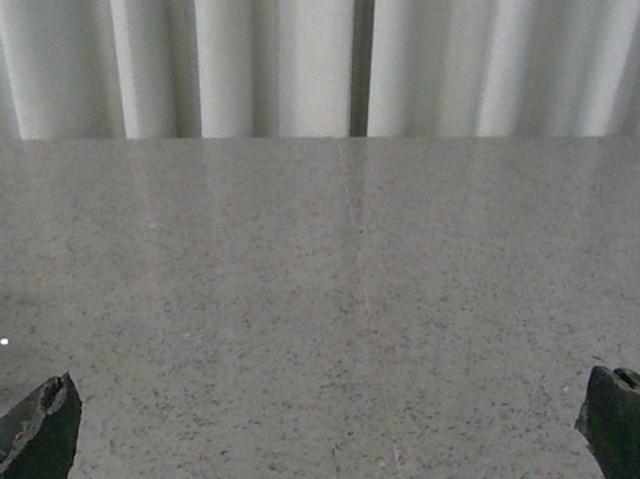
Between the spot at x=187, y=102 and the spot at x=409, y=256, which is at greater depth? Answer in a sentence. When the spot at x=187, y=102 and the spot at x=409, y=256 are compared by camera distance, the farther is the spot at x=187, y=102.
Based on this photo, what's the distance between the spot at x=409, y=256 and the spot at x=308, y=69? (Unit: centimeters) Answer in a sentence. Going straight from the spot at x=409, y=256 to the spot at x=308, y=69 covers 29.0 cm.
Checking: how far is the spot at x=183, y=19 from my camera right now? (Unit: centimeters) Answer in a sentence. The spot at x=183, y=19 lies at roughly 63.9 cm from the camera.
